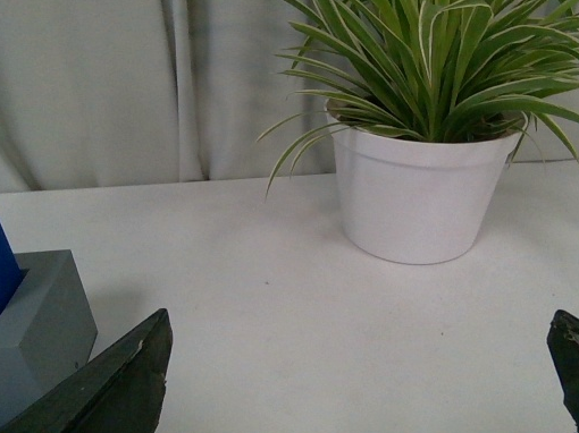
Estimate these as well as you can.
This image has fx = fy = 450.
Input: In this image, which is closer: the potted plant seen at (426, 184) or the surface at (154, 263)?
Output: The potted plant seen at (426, 184).
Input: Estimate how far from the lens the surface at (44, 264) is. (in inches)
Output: Approximately 12.1 inches.
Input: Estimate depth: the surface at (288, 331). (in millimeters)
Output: Approximately 360 millimeters.
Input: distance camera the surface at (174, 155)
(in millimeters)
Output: Approximately 575 millimeters.
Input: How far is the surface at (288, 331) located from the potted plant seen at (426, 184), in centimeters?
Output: Approximately 16.5 centimeters.
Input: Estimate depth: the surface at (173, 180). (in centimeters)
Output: Approximately 60.0 centimeters.
